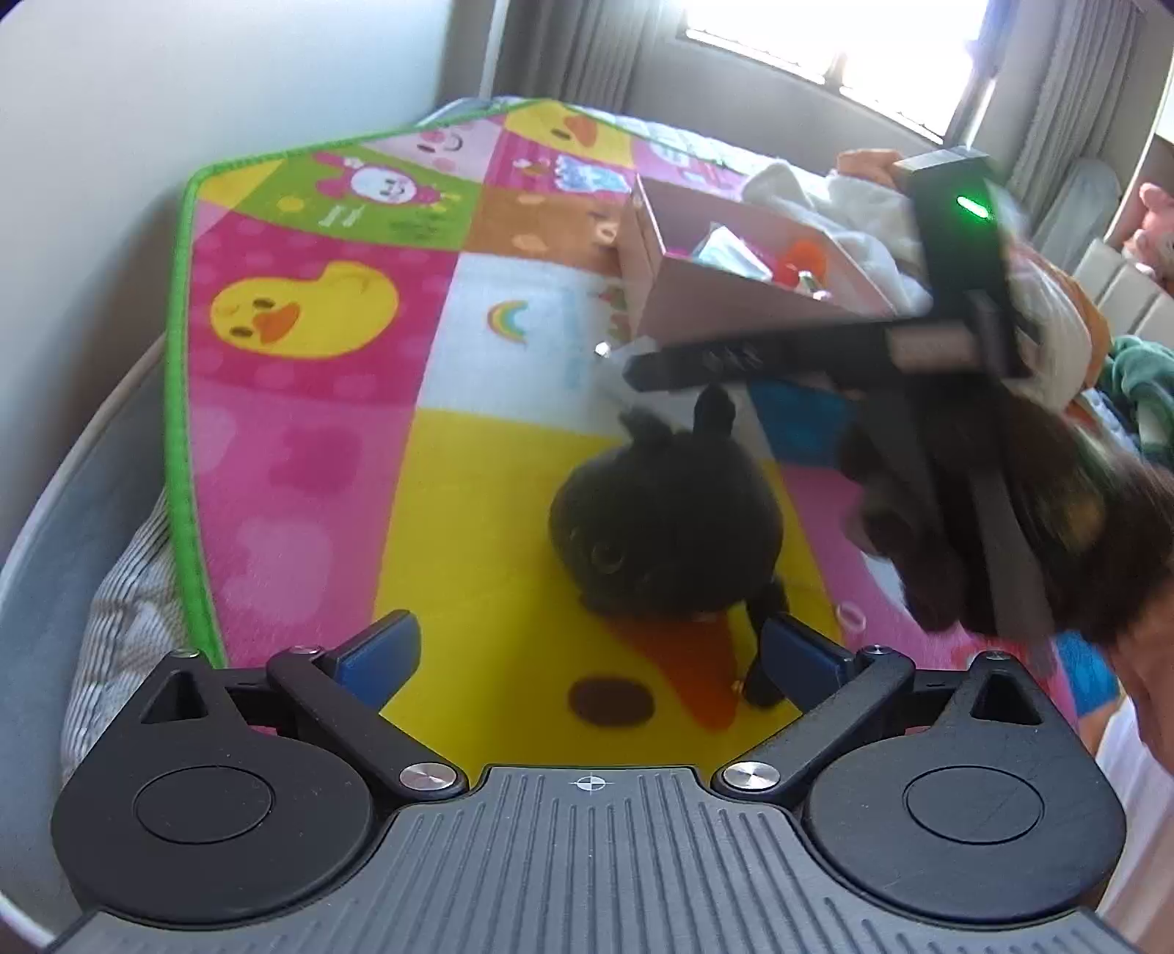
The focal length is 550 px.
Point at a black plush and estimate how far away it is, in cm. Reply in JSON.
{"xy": [665, 533], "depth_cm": 17.1}
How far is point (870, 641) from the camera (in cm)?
22.3
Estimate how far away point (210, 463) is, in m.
0.19
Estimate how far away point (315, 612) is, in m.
0.17
